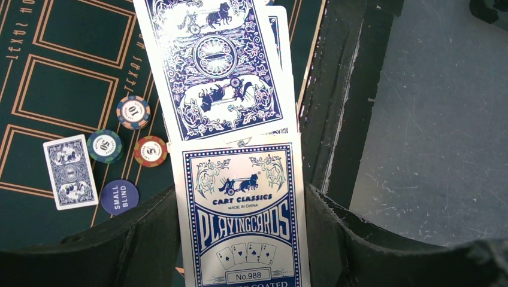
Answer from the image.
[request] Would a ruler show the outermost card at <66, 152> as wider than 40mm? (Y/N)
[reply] Y
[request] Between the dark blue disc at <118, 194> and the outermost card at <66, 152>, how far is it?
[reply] 82mm
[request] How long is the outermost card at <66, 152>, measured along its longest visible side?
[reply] 89mm
